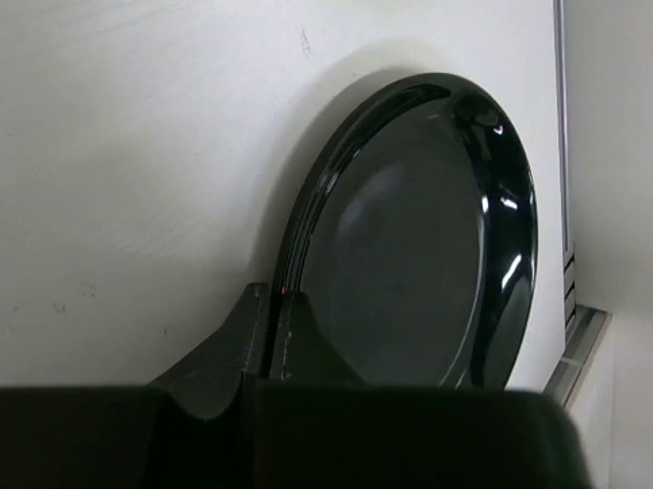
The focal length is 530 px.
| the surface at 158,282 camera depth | 0.124 meters |
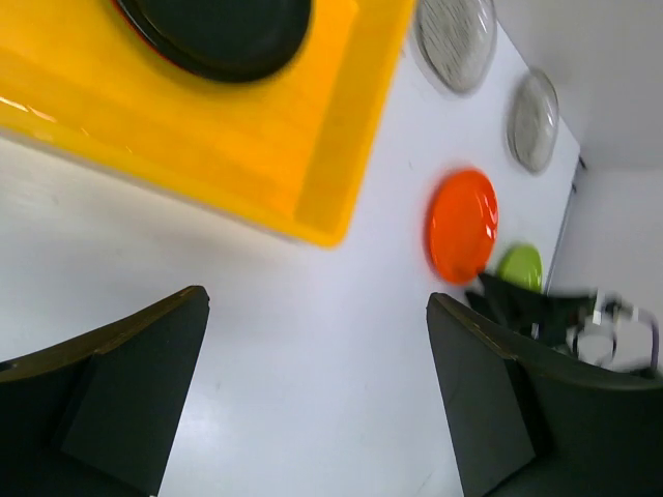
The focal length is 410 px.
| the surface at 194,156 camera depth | 0.296 meters |
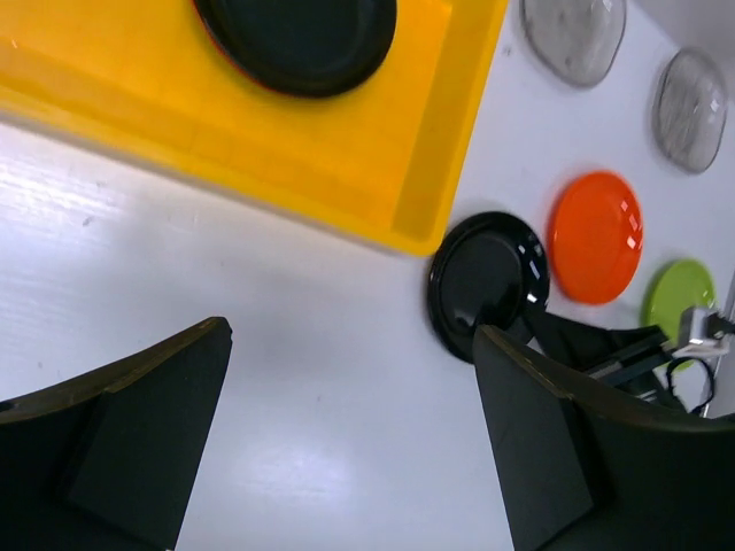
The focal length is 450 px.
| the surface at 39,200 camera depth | 0.279 meters |
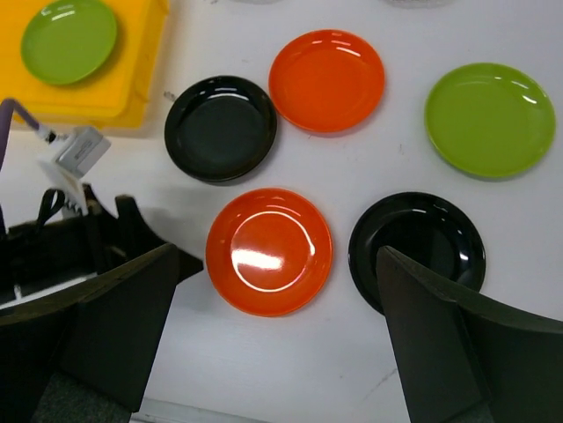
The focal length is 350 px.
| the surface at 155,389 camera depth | 0.399 meters |
